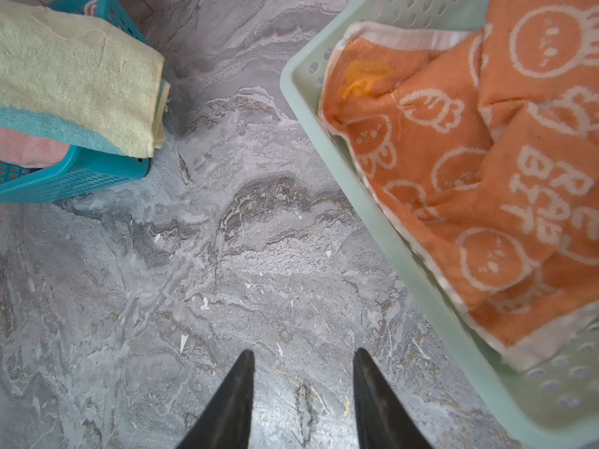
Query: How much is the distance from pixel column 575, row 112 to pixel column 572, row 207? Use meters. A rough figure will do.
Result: 0.06
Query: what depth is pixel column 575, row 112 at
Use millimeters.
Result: 165
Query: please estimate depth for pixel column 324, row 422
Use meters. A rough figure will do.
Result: 0.22
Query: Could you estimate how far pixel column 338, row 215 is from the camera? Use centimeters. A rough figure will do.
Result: 24
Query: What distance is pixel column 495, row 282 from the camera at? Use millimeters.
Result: 163
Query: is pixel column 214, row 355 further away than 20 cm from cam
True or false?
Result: true
